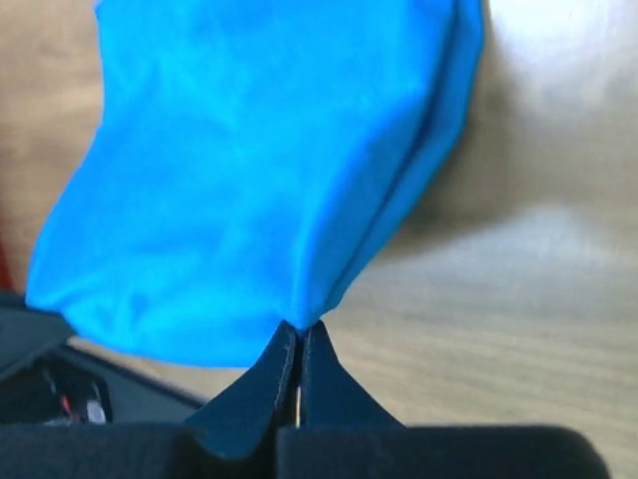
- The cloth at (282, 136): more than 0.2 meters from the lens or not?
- yep
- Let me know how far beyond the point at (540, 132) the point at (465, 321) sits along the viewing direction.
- 0.039 meters
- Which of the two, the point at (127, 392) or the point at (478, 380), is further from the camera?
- the point at (127, 392)
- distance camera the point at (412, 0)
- 0.191 meters
